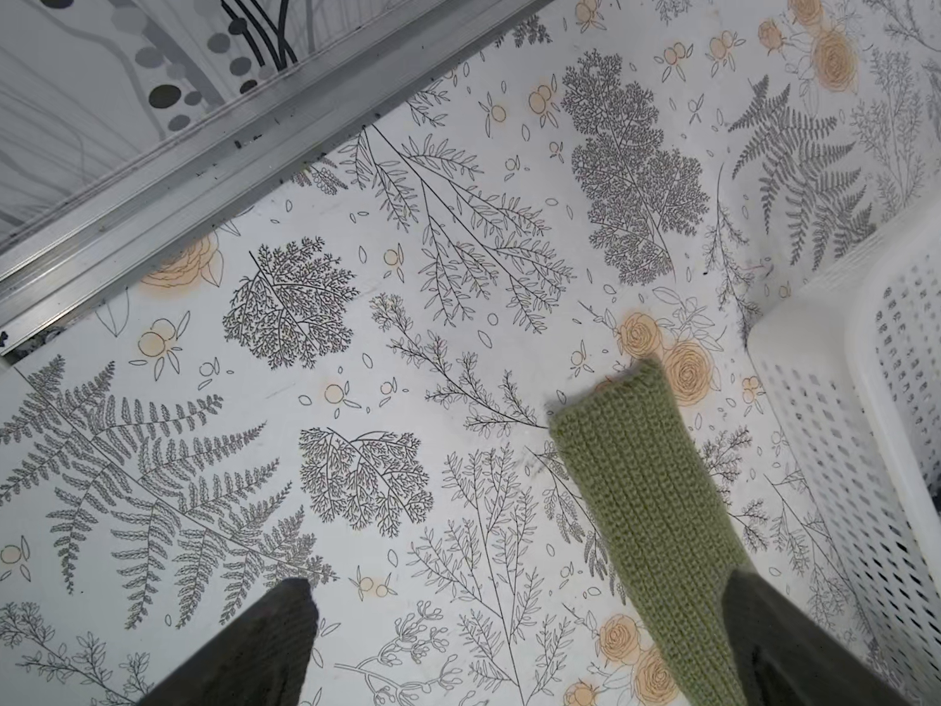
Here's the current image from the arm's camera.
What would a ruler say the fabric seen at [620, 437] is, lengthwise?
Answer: 8.4 inches
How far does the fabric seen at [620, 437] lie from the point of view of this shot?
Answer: 10.1 inches
